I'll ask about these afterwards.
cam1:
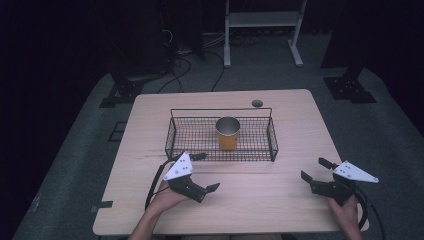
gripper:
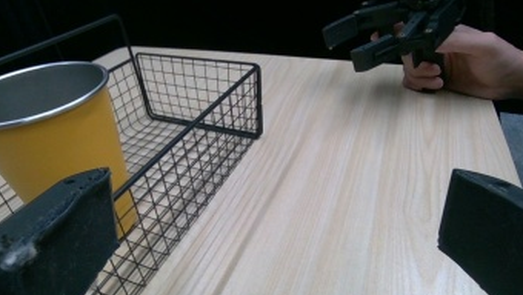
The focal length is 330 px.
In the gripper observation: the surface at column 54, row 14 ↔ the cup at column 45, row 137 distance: 143.0cm
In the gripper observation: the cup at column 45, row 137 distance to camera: 16.7cm
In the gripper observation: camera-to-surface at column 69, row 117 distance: 16.9cm
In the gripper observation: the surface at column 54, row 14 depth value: 129.1cm
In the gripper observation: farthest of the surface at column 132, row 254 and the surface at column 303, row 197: the surface at column 303, row 197
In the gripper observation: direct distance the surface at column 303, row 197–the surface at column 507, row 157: 18.8cm
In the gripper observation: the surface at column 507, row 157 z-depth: 30.2cm
